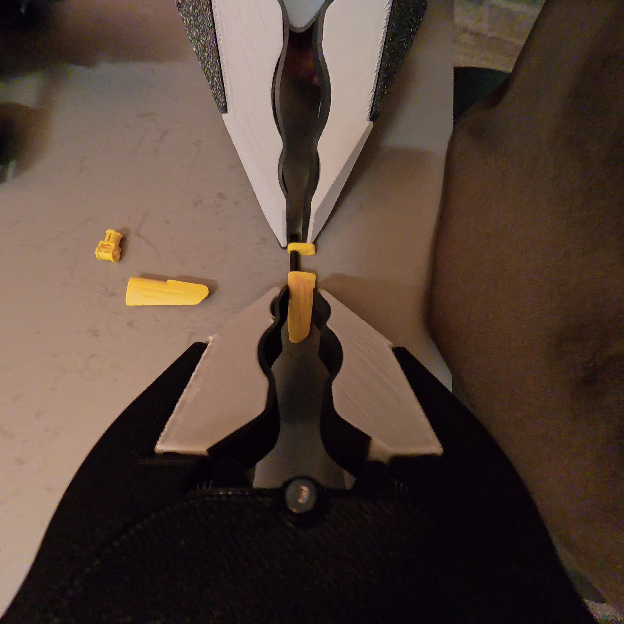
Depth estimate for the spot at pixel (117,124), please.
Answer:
164 millimeters.
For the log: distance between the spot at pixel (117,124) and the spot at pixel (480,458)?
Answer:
231 millimeters.
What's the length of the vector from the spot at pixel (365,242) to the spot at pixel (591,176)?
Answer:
101 millimeters.
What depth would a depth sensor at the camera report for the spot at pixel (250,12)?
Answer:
101 millimeters.
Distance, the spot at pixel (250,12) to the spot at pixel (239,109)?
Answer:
28 millimeters.
